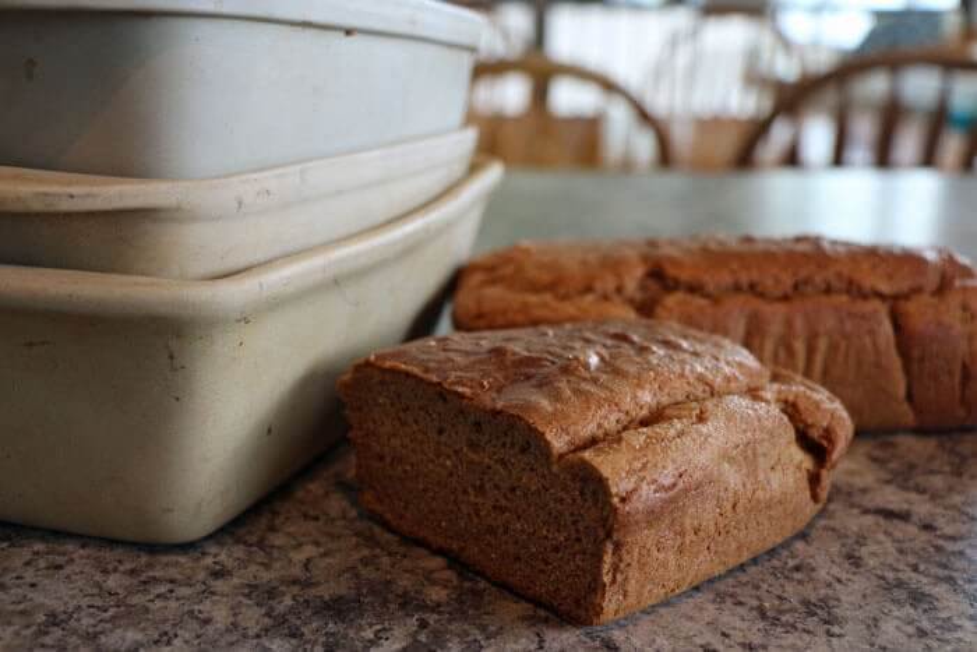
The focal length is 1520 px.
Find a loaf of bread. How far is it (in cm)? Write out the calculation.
Pixel: (768, 309)
Opposite edges: (475, 263), (973, 342)
Size in the image = sqrt((973 - 475)^2 + (342 - 263)^2) = 504 px
Actual size: about 22.6 cm
Distance from the camera = focal length * actual size / size in the image = 1520 * 22.6 / 504 = 68.2 cm
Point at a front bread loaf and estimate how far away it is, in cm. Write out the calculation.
Pixel: (592, 458)
Opposite edges: (353, 441), (831, 467)
Size in the image = sqrt((831 - 353)^2 + (467 - 441)^2) = 479 px
Actual size: about 17.4 cm
Distance from the camera = focal length * actual size / size in the image = 1520 * 17.4 / 479 = 55.2 cm
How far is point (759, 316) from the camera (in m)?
0.68
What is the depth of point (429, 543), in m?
0.57
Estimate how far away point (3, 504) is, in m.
0.56
